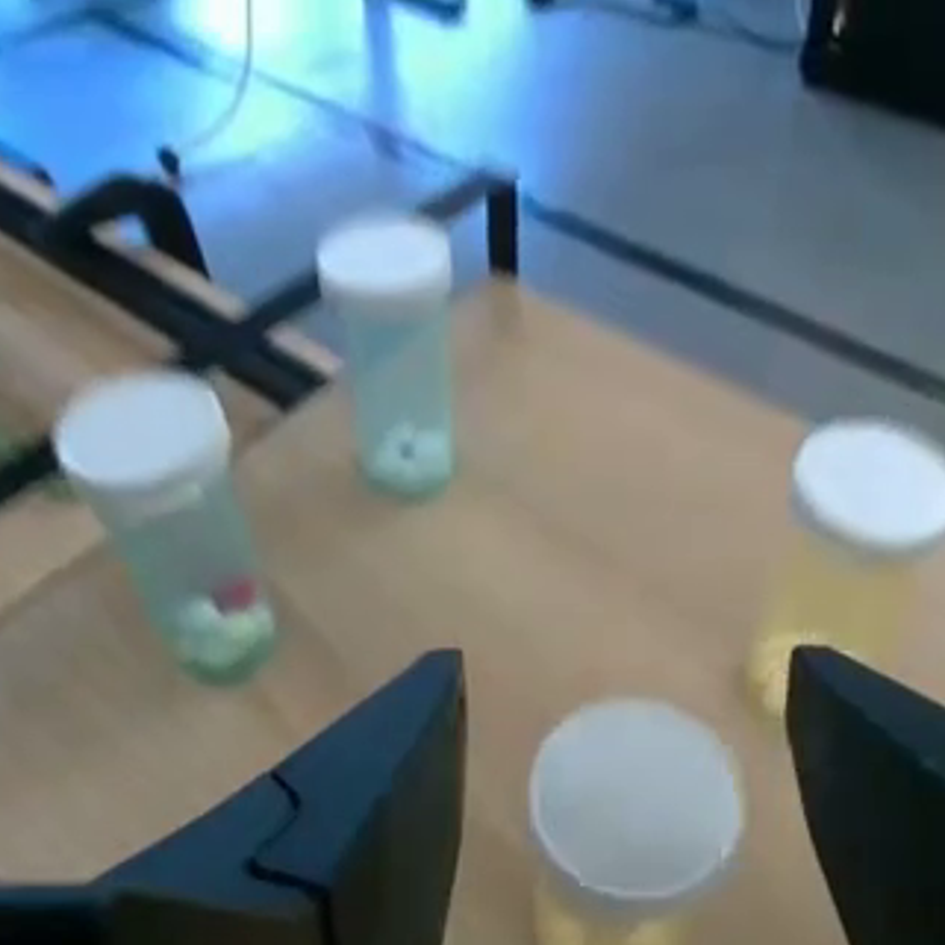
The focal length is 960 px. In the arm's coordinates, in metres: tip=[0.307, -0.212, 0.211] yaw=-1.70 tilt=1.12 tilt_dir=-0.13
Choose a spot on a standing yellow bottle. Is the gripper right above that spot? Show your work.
Standing yellow bottle: pixel (619, 846)
Where the gripper would land: (636, 750)
Error right in the image ≈ -0.003 m
Error up in the image ≈ -0.013 m
Image right, in the arm's axes = (cos(yaw), sin(yaw)) = (cos(-1.70), sin(-1.70)) = (-0.129, -0.992)
Image up, in the arm's axes = (-sin(yaw), cos(yaw)) = (0.992, -0.129)
Move = error right * image right + error up * image up = -0.003 * (-0.129, -0.992) + (-0.013) * (0.992, -0.129) = (-0.013, 0.005) m
New position = tip + move = (0.307, -0.212) + (-0.013, 0.005) = (0.294, -0.207) m
Distance to move = sqrt((-0.013)^2 + 0.005^2) = 0.014 m
Lined up (within 0.02 m)? 0.014 < 0.02, so yes
